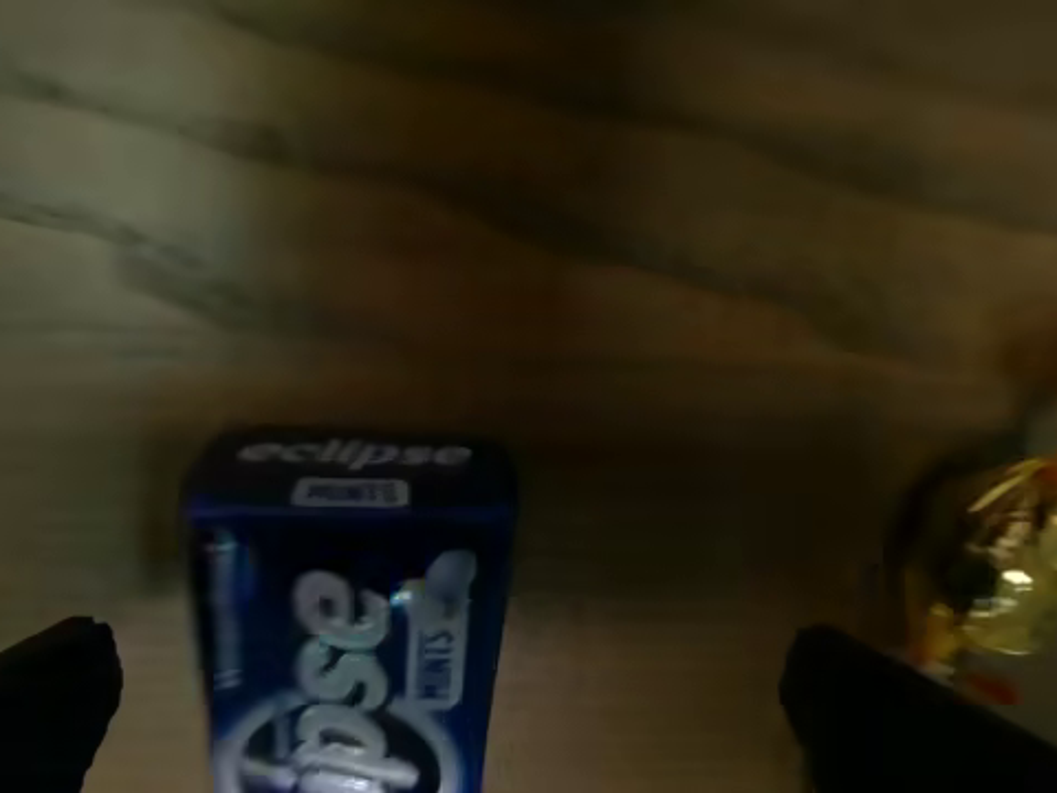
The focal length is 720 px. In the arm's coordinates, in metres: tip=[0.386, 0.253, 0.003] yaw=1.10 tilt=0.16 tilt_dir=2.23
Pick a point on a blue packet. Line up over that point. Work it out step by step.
Blue packet: pixel (353, 642)
Where the gripper would land: (458, 624)
Offset right in the image: about -0.013 m
Offset up in the image: about 0.002 m
Image right, in the arm's axes = (cos(yaw), sin(yaw)) = (cos(1.10), sin(1.10)) = (0.454, 0.891)
Image up, in the arm's axes = (-sin(yaw), cos(yaw)) = (-0.891, 0.454)
Move = offset right * image right + offset up * image up = -0.013 * (0.454, 0.891) + 0.002 * (-0.891, 0.454) = (-0.008, -0.011) m
Target = tip + move = (0.386, 0.253) + (-0.008, -0.011) = (0.378, 0.242) m
Length of the move = sqrt((-0.008)^2 + (-0.011)^2) = 0.014 m
Lined up already (within 0.02 m)? 0.014 < 0.02, so yes
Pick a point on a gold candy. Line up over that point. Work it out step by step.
Gold candy: pixel (1000, 553)
Where the gripper would land: (458, 624)
Offset right in the image: about 0.079 m
Offset up in the image: about 0.008 m
Image right, in the arm's axes = (cos(yaw), sin(yaw)) = (cos(1.10), sin(1.10)) = (0.454, 0.891)
Image up, in the arm's axes = (-sin(yaw), cos(yaw)) = (-0.891, 0.454)
Move = offset right * image right + offset up * image up = 0.079 * (0.454, 0.891) + 0.008 * (-0.891, 0.454) = (0.029, 0.074) m
Target = tip + move = (0.386, 0.253) + (0.029, 0.074) = (0.415, 0.327) m
Length of the move = sqrt(0.029^2 + 0.074^2) = 0.079 m
Lined up already (within 0.02 m)? 0.079 >= 0.02, so no
